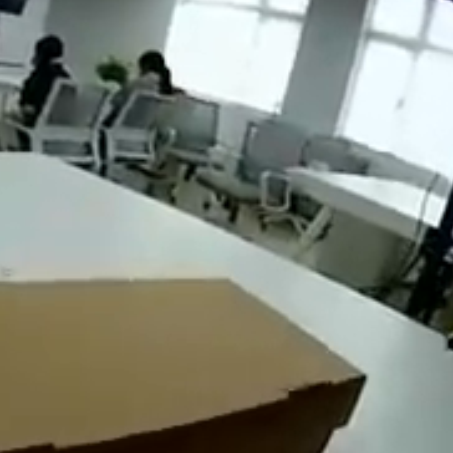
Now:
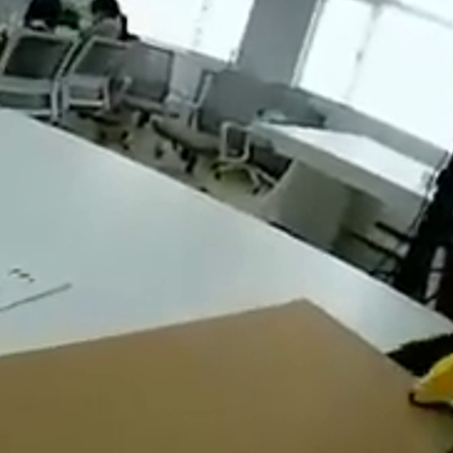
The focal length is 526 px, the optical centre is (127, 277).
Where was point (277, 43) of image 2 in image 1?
[320, 93]
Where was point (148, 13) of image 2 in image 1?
[192, 67]
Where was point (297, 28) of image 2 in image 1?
[338, 77]
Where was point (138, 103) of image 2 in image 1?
[183, 155]
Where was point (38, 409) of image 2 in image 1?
out of view
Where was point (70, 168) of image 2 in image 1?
[81, 199]
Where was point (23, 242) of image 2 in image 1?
[19, 250]
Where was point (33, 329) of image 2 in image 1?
hidden
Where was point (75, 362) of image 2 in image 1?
out of view
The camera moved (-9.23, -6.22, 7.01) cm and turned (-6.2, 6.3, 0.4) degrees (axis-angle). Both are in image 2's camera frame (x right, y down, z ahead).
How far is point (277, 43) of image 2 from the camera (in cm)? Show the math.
Same point in image 1: (320, 93)
Lens distortion: too large to triangulate
Depth ≈ 467.3 cm
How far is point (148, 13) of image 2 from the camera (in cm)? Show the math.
Same point in image 1: (192, 67)
Lens distortion: too large to triangulate
Depth ≈ 534.7 cm
